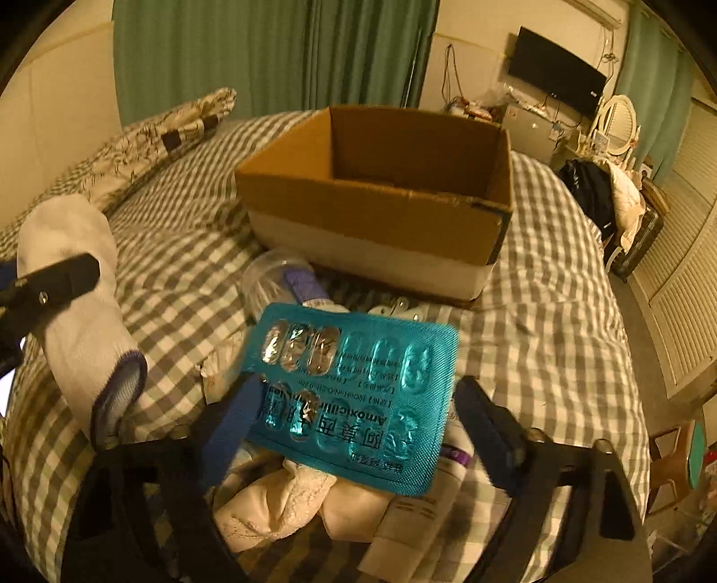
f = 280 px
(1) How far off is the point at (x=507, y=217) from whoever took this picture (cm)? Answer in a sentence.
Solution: The point at (x=507, y=217) sits 14 cm from the camera.
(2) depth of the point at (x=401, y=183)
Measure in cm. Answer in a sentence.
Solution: Relative to the camera, the point at (x=401, y=183) sits at a depth of 34 cm.
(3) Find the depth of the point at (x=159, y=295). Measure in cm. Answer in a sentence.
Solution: The camera sees the point at (x=159, y=295) at a depth of 17 cm.
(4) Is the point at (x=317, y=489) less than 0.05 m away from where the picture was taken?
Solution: No
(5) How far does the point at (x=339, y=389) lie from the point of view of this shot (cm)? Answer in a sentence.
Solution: The range from the camera to the point at (x=339, y=389) is 10 cm.
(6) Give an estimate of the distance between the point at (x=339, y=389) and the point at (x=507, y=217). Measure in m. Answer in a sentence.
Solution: The straight-line distance between the point at (x=339, y=389) and the point at (x=507, y=217) is 0.13 m.
